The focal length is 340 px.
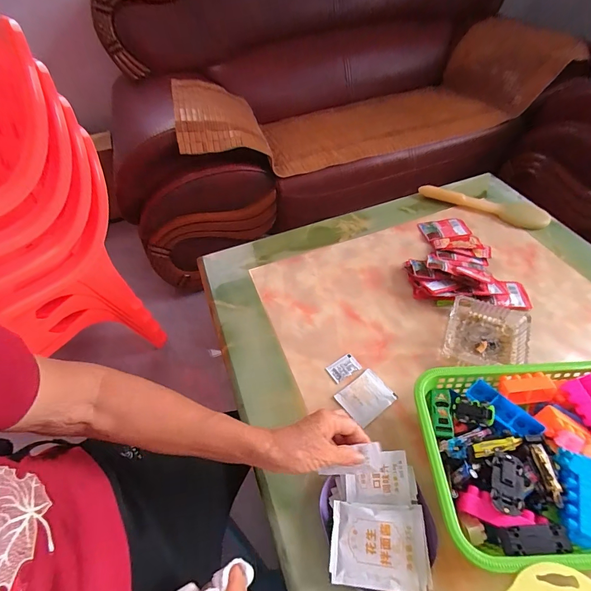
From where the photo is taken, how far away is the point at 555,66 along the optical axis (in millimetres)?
1211

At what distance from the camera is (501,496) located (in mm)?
366

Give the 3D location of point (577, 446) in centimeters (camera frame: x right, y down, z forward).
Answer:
(33.5, 17.8, 40.1)

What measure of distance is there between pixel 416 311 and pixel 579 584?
400 millimetres

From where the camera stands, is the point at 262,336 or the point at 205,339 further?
the point at 205,339

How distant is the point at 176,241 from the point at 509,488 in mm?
1074

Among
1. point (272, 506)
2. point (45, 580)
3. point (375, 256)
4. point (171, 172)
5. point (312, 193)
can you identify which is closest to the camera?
point (45, 580)

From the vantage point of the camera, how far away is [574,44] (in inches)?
47.71

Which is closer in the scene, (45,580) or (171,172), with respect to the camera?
(45,580)

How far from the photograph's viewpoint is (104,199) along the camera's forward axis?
0.836 metres

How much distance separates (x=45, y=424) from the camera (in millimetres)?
288

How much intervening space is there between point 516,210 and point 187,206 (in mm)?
925

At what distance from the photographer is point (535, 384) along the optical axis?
0.446m

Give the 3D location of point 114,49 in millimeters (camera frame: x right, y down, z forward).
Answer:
(-669, -911, 1250)

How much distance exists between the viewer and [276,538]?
17.05 inches

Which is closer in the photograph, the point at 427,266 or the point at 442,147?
the point at 427,266

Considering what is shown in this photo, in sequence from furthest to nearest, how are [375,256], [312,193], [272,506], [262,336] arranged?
1. [312,193]
2. [375,256]
3. [262,336]
4. [272,506]

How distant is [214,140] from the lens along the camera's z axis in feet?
3.288

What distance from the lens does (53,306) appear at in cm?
84.3

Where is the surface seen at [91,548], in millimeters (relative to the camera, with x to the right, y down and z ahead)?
(-171, 212, 283)

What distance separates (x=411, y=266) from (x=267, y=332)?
0.314 metres

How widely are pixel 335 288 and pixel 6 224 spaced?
65.9 centimetres

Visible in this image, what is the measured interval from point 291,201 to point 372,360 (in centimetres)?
72.8
